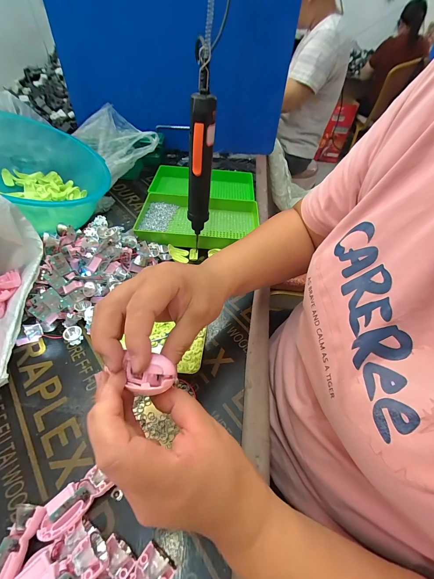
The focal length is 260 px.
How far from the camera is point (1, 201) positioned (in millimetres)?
353

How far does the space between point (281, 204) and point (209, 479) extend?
994mm

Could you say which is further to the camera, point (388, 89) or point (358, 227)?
point (388, 89)

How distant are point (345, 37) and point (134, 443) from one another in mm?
1372

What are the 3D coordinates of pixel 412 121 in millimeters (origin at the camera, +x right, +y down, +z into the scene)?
(165, -142, 220)

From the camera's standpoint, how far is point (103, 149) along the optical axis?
1.960ft

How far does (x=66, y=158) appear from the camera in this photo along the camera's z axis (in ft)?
1.912

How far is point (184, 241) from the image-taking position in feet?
1.646

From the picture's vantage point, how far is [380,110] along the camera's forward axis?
2104 mm

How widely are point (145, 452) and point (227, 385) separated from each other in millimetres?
207

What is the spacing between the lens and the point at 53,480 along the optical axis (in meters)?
0.265

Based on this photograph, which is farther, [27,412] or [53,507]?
[27,412]

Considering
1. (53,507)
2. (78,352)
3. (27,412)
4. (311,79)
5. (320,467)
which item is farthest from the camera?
(311,79)

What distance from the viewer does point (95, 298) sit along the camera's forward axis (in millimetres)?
395

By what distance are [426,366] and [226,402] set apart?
8.65 inches

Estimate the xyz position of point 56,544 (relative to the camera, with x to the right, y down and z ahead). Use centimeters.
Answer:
(-13.7, 21.9, 22.4)

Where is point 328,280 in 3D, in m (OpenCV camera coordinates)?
(0.113, -0.010, 0.264)

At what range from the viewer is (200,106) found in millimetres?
312

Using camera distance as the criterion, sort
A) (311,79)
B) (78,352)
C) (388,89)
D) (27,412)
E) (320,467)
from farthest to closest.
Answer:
1. (388,89)
2. (311,79)
3. (78,352)
4. (27,412)
5. (320,467)

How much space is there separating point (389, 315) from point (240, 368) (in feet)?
0.688

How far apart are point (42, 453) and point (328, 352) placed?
0.318 m

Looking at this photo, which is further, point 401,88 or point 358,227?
point 401,88

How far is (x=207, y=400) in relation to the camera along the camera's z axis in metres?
0.331
